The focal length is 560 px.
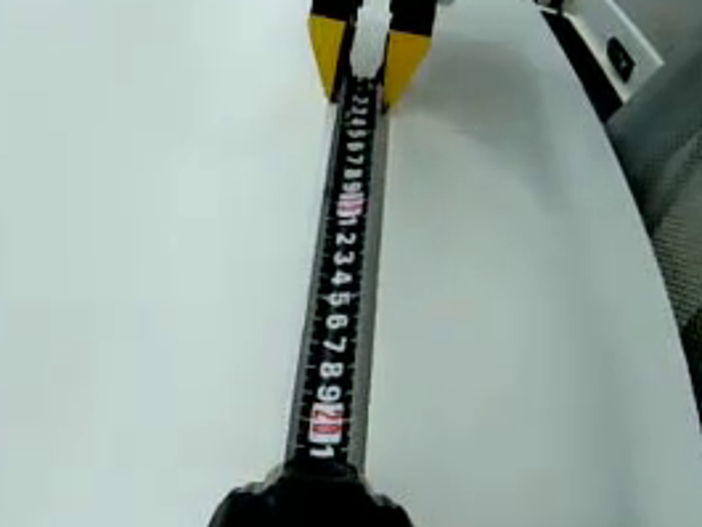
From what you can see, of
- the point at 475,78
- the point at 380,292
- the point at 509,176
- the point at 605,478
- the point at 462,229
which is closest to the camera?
the point at 605,478

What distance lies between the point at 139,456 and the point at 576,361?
0.168 meters

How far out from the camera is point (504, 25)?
1.376 feet

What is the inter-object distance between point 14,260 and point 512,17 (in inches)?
16.22

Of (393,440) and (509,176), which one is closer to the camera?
(393,440)

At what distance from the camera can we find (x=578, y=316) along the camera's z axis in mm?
228

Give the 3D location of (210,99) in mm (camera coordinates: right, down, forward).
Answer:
(-77, -94, 302)

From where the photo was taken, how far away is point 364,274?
0.224 meters

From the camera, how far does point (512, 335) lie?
21.7 centimetres

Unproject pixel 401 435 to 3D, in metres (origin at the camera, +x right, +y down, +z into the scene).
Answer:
(0.017, 0.058, 0.184)

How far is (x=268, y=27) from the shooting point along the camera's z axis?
0.369m

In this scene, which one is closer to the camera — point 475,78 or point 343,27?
point 343,27

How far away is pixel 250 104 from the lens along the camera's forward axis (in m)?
0.302

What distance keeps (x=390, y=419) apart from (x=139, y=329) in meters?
0.099

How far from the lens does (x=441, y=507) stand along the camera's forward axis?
169 mm

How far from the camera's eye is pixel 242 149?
0.899ft

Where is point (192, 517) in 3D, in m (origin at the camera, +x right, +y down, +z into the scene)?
(-0.049, 0.078, 0.157)

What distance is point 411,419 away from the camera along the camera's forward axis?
0.189 meters

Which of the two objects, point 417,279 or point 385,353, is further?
point 417,279

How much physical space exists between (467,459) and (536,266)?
0.329ft

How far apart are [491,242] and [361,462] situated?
0.121m

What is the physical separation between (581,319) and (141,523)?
0.619 feet

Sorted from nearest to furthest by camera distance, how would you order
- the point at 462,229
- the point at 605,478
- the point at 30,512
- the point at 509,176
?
the point at 30,512 → the point at 605,478 → the point at 462,229 → the point at 509,176
